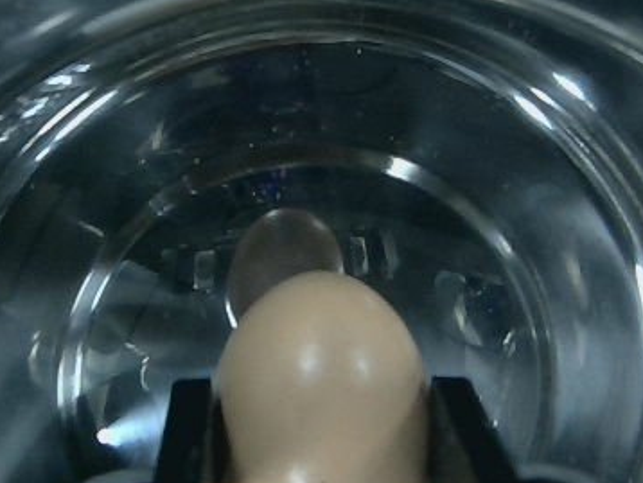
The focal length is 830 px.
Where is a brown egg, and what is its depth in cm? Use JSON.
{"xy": [318, 381], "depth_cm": 14.7}
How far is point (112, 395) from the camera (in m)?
0.20
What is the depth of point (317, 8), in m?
0.18
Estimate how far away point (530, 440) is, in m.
0.21
